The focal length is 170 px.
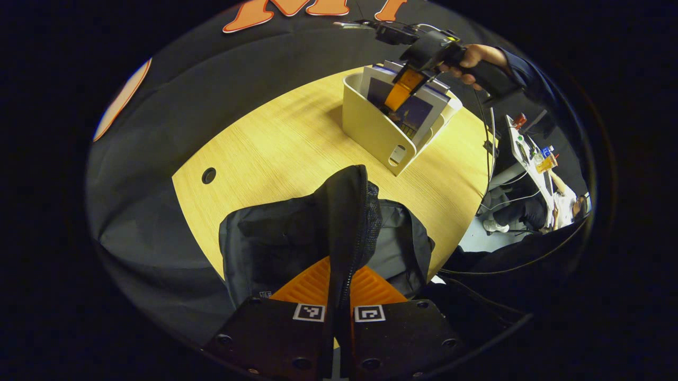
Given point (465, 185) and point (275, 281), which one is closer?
point (275, 281)

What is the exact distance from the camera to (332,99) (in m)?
0.526

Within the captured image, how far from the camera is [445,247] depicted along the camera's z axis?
1.204 ft

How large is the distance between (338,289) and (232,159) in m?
0.491

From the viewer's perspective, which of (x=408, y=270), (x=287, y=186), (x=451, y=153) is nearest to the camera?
(x=408, y=270)

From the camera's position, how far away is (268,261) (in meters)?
0.295

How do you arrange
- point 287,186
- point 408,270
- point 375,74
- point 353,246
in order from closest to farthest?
1. point 353,246
2. point 375,74
3. point 408,270
4. point 287,186

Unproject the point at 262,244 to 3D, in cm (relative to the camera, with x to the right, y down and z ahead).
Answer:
(-15.0, 11.7, 30.5)

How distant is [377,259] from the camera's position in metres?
0.343

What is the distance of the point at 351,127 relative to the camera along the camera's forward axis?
0.416 metres

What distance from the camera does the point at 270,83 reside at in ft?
1.365

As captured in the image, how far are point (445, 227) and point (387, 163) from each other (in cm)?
25.7

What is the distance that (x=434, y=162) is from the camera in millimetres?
457

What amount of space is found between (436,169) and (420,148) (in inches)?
4.36

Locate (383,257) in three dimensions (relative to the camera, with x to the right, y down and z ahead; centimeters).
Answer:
(10.4, 16.2, 34.5)

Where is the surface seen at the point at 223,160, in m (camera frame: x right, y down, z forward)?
(-0.344, -0.114, 0.423)

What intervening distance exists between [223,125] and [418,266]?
0.728 metres

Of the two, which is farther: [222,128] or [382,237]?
[222,128]

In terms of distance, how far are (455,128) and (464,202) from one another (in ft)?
1.214

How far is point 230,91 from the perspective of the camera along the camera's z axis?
326 millimetres

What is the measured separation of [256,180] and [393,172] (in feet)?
1.182

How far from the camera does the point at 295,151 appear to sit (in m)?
0.441

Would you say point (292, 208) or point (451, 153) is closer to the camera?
point (292, 208)
